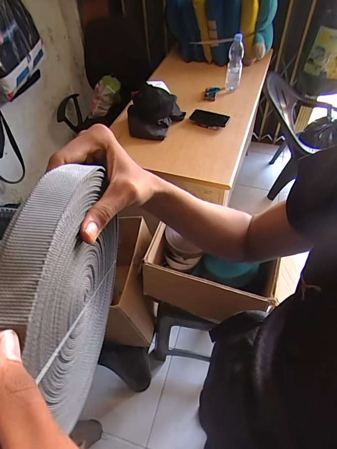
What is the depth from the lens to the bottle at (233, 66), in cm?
142.6
